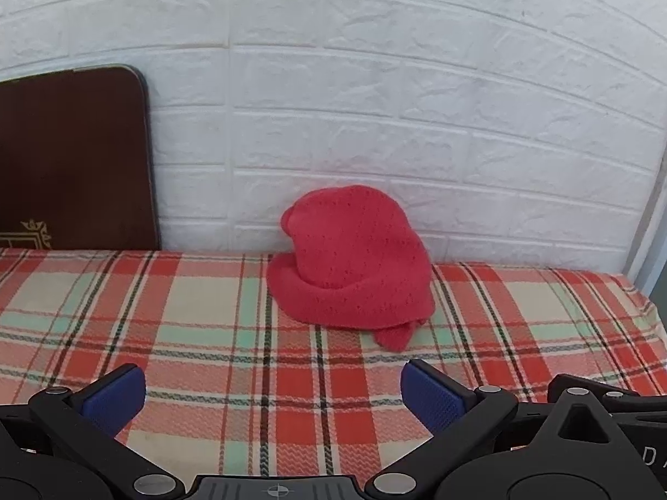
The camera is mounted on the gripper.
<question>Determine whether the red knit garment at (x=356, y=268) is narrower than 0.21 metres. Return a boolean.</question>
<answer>true</answer>
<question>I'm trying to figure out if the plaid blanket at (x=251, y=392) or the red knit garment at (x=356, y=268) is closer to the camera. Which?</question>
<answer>the plaid blanket</answer>
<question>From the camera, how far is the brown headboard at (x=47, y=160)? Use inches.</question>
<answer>18.3 inches</answer>
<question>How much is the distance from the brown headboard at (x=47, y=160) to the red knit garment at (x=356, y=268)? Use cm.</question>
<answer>41.2 centimetres</answer>
